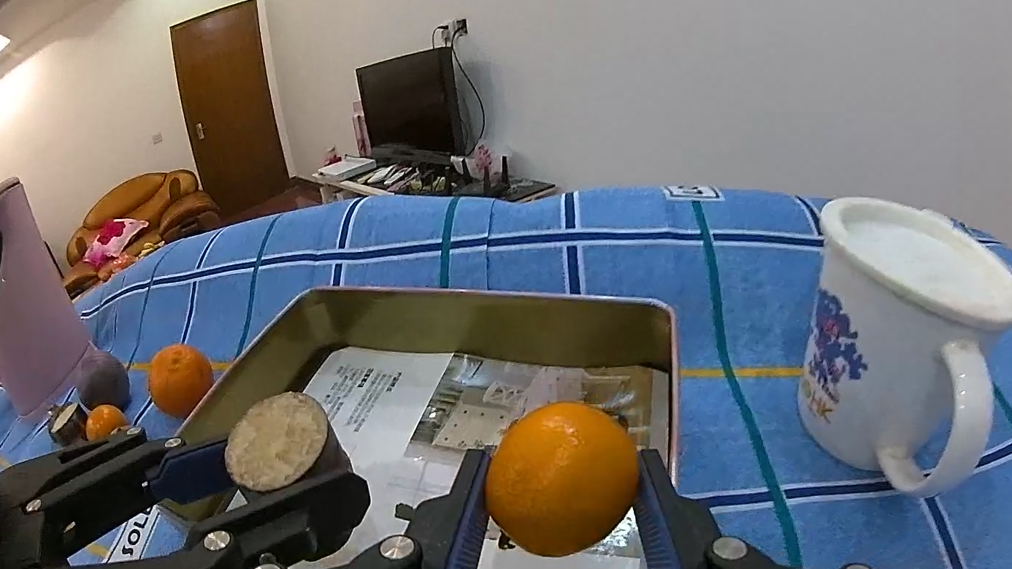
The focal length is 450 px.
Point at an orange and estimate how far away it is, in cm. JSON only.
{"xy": [563, 471], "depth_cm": 9.9}
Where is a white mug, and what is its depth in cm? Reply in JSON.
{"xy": [912, 307], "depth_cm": 11.5}
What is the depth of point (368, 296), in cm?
22.3
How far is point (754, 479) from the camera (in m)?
0.172
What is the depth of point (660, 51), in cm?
101.2
